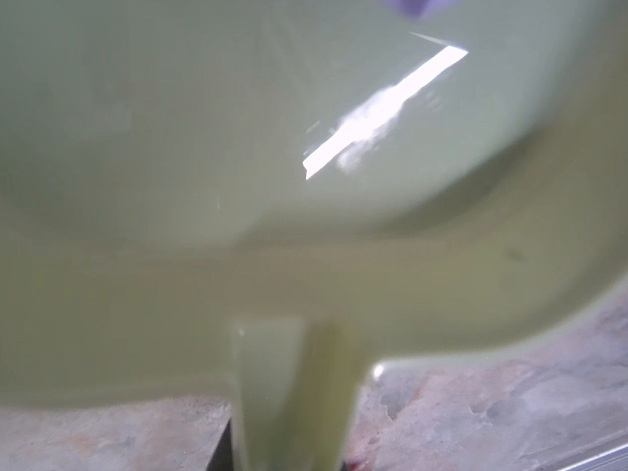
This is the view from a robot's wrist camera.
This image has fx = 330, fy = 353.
Operator: Seen from the camera, which is farther off, the spot at pixel (181,410) or the pale green dustpan near (171,155)?
Robot: The spot at pixel (181,410) is further away.
Operator: Tell me the distance from the viewpoint to the spot at pixel (427,462). Answer in meters. Round it.
Robot: Looks like 0.16 m.
Operator: Depth of the spot at pixel (196,142) from the viewer in meters? Round it.
Robot: About 0.06 m.
Operator: distance from camera to the spot at pixel (620,365) in meters? Round it.
Robot: I'd say 0.15 m.
Operator: Kindly provide the distance between the spot at pixel (427,462) and the pale green dustpan near (171,155). Answer in meters. Round it.
Robot: roughly 0.17 m
Operator: Next, the distance between the spot at pixel (181,410) and the spot at pixel (196,142). Answer in meters. Round it.
Robot: 0.08 m or so.
Operator: Compute the depth of the spot at pixel (394,381) in camera coordinates. Answer in meters. Round it.
Robot: It's about 0.12 m away.
